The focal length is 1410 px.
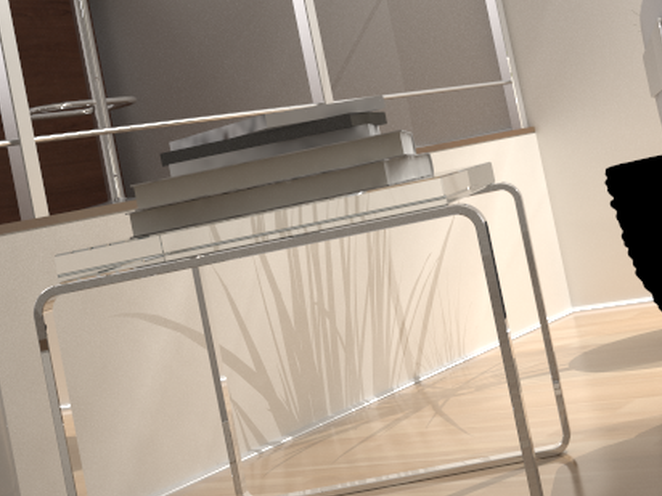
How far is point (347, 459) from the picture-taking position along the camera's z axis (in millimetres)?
2188

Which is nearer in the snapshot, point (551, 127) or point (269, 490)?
point (269, 490)

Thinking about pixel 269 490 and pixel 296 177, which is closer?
pixel 296 177

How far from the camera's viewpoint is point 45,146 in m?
3.83

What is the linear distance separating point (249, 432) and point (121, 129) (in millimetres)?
547

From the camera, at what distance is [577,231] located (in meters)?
3.31

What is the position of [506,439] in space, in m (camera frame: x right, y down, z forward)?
(0.26, 0.28, 2.07)

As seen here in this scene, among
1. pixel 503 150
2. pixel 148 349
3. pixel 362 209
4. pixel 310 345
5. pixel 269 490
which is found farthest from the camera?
pixel 503 150

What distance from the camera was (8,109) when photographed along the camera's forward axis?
212 centimetres

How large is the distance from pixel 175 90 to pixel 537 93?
1.14 m

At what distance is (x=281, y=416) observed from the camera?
247cm

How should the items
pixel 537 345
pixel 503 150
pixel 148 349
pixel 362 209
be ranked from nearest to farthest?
1. pixel 362 209
2. pixel 148 349
3. pixel 537 345
4. pixel 503 150

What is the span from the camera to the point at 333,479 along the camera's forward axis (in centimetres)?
207

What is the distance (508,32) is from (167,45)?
1093mm

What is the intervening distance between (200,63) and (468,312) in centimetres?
130

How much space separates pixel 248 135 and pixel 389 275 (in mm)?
1298

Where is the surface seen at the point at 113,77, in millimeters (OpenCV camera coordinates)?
(-626, -496, 4114)

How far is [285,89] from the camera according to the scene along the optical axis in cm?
376

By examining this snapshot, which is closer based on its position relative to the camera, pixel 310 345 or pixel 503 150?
pixel 310 345

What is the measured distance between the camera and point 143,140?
13.4ft

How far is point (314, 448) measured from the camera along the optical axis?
2.34 meters

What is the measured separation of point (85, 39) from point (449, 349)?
1205 mm

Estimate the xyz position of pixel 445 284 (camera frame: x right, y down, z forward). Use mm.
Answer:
(240, 75, 2934)
